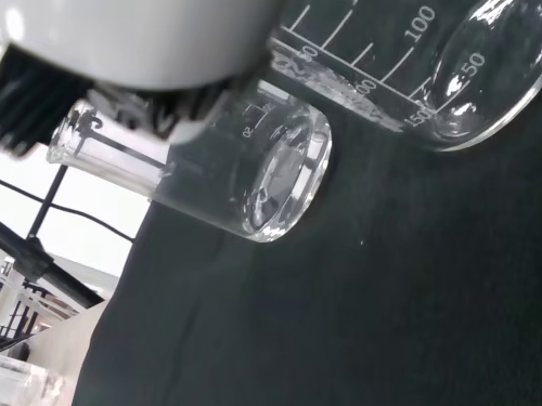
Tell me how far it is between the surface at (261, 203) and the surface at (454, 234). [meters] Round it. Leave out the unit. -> 0.12
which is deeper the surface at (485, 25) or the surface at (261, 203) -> surface at (261, 203)
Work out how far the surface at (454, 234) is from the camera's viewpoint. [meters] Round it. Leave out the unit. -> 0.17
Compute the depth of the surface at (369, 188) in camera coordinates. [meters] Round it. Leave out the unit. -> 0.22
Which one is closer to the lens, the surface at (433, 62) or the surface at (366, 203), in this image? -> surface at (433, 62)
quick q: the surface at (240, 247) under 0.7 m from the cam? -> Yep.
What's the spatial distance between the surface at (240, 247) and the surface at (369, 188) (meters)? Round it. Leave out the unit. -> 0.11
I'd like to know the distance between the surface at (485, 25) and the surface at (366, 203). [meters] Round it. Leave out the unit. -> 0.08
